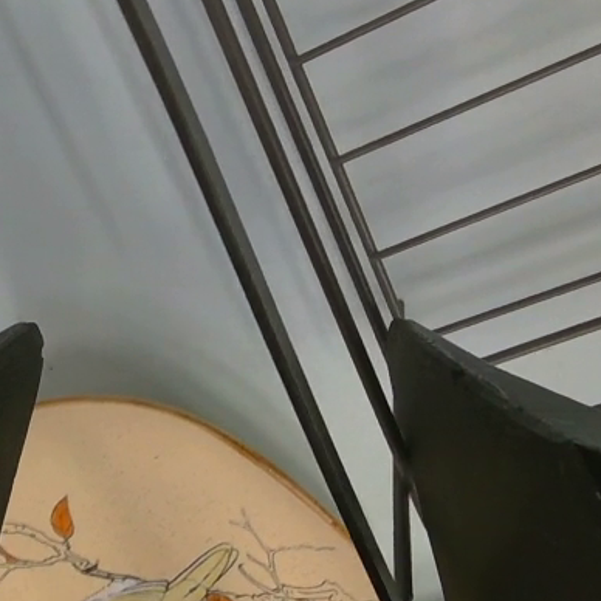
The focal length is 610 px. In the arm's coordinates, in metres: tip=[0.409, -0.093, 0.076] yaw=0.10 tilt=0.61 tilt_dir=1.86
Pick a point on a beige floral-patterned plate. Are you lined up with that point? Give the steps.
Beige floral-patterned plate: pixel (146, 522)
Going straight down, the gripper lands at: (238, 264)
Gap right in the image ≈ -0.036 m
Gap up in the image ≈ -0.108 m
Image right, in the arm's axes = (cos(yaw), sin(yaw)) = (cos(0.10), sin(0.10)) = (0.995, 0.100)
Image up, in the arm's axes = (-sin(yaw), cos(yaw)) = (-0.100, 0.995)
Move = gap right · image right + gap up · image up = -0.036 · (0.995, 0.100) + (-0.108) · (-0.100, 0.995) = (-0.025, -0.111) m
Goal = tip + move = (0.409, -0.093) + (-0.025, -0.111) = (0.384, -0.204) m
Length of the move = √((-0.025)² + (-0.111)²) = 0.114 m
Lined up (within 0.02 m)? 0.114 ≥ 0.02, so no
